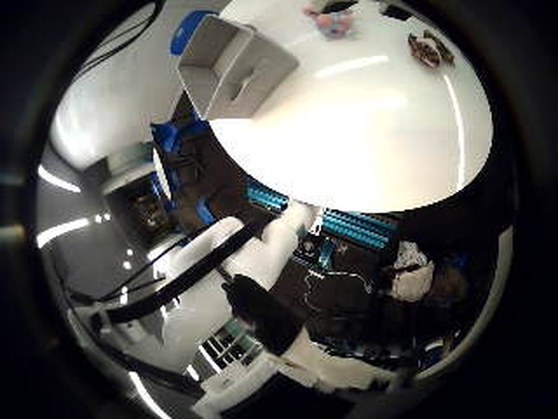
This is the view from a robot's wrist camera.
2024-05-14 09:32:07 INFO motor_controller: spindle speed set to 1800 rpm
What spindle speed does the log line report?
1800 rpm
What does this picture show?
A fisheye view of an indoor room with a white table holding a grey bin and a couple of small items, with a white robot arm and cluttered equipment nearby.
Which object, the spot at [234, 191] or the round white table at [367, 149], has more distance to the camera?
the spot at [234, 191]
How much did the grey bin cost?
The photo can't show what the bin cost, so I can't tell.
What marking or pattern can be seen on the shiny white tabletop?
It has bright streaks of reflected light across its glossy surface.
